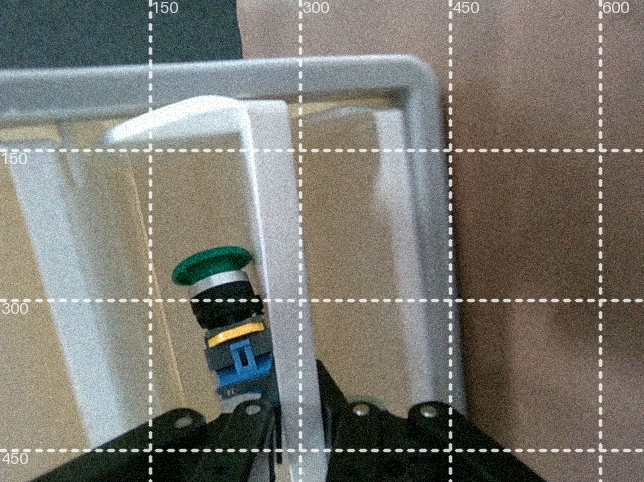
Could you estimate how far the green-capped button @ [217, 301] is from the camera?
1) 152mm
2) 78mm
1)
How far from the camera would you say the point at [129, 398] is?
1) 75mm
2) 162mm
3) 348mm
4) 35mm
2)
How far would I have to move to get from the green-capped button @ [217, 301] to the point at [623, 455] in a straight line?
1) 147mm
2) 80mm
1)
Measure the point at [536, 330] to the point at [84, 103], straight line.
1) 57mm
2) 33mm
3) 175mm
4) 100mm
3)
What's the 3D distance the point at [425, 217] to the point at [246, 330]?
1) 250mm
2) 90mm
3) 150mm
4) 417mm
2)
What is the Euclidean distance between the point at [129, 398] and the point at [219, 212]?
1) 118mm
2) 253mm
1)
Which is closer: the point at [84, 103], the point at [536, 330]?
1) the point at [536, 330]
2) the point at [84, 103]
2)
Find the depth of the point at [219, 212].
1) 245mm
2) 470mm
1)
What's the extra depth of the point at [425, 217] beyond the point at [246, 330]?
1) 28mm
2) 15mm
1)
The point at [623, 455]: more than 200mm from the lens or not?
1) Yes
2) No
2)
